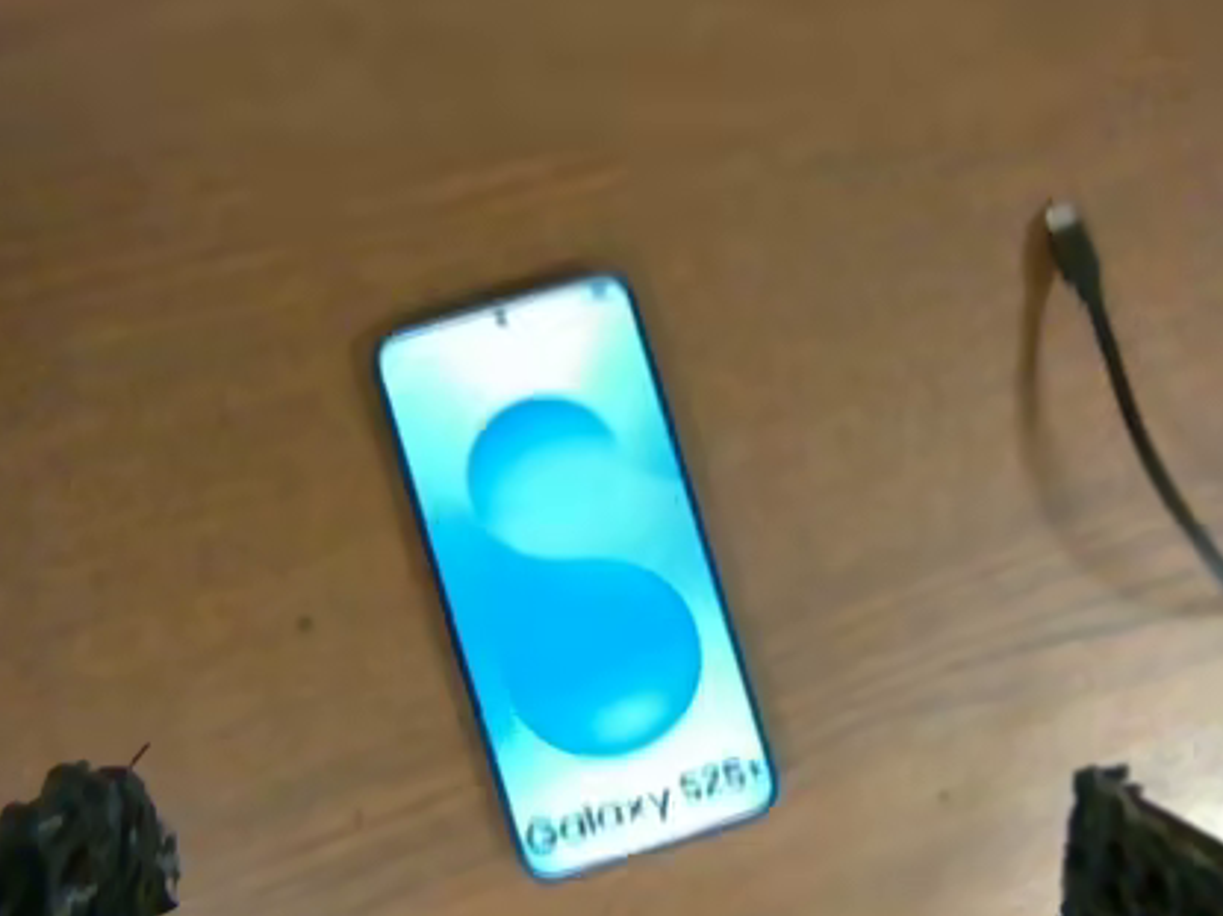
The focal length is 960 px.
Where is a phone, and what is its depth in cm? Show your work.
Pixel: (546, 472)
Opposite edges: (493, 304), (656, 846)
Apparent span = sqrt((656 - 493)^2 + (846 - 304)^2) = 566 px
True span: about 15.8 cm
Distance = focal length * true span / apparent span = 960 * 15.8 / 566 = 26.8 cm
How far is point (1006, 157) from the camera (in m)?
0.291
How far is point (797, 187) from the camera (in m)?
0.285
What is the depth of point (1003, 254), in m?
0.290
